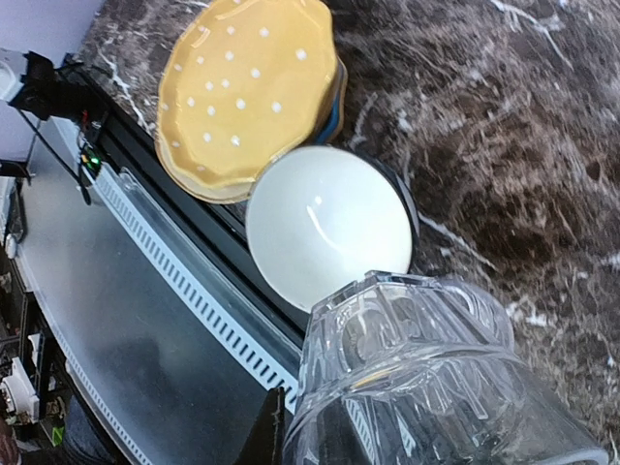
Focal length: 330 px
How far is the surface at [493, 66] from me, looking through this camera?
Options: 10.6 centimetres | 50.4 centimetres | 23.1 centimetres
23.1 centimetres
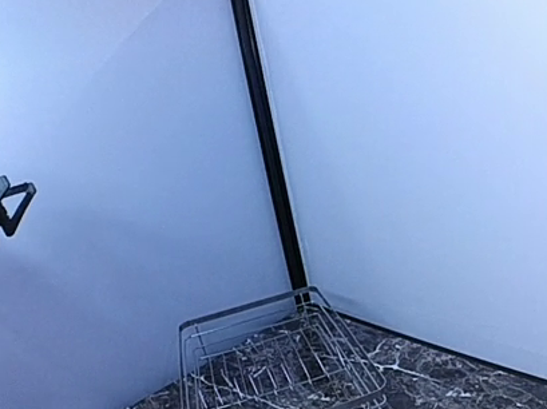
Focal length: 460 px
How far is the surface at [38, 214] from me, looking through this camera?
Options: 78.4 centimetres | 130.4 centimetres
78.4 centimetres
